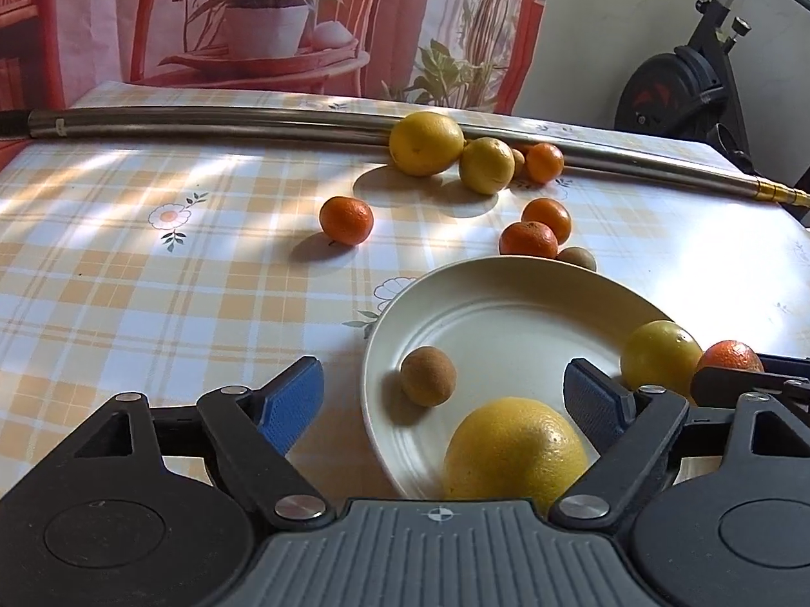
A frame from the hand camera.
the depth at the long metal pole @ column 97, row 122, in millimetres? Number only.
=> 344
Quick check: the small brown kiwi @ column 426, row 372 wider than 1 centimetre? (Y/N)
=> Y
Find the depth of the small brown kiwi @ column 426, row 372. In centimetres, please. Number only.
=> 20.5
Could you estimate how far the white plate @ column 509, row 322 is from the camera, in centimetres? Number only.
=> 26.5
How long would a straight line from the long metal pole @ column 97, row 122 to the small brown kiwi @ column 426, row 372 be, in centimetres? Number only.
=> 37.5
